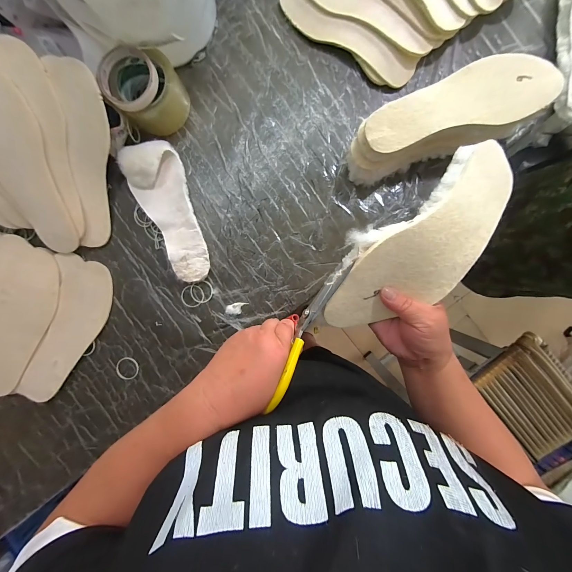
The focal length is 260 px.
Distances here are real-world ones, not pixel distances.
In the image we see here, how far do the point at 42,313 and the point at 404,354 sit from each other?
59.9 centimetres

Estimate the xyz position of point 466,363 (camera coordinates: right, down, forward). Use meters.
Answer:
(0.747, 0.322, 1.090)

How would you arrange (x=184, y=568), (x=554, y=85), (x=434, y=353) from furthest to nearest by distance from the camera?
(x=554, y=85), (x=434, y=353), (x=184, y=568)

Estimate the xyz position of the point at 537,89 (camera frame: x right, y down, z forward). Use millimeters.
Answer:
(346, -269, 362)

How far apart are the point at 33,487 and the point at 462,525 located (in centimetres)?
73.7

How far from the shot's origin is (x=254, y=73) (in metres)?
0.460

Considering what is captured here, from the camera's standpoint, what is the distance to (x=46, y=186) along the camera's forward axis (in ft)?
1.408

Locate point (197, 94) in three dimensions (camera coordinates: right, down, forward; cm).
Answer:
(-15.5, -33.7, 46.3)

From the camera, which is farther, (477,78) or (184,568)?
(477,78)

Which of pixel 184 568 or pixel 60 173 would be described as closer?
pixel 184 568

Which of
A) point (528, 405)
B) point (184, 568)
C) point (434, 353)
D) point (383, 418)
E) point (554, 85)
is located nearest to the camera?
point (184, 568)

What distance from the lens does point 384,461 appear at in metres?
0.207

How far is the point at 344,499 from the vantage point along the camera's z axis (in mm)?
185

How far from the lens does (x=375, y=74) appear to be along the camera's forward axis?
441mm

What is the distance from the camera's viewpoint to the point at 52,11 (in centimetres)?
37.7

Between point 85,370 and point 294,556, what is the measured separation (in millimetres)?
508

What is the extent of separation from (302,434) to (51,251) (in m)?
0.541

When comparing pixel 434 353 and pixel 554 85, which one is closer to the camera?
pixel 434 353

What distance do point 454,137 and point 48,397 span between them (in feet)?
2.639

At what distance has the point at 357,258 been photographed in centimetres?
25.5

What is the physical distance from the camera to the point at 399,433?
8.98 inches

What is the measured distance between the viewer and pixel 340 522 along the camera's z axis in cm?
17.4

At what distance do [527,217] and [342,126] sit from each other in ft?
1.644
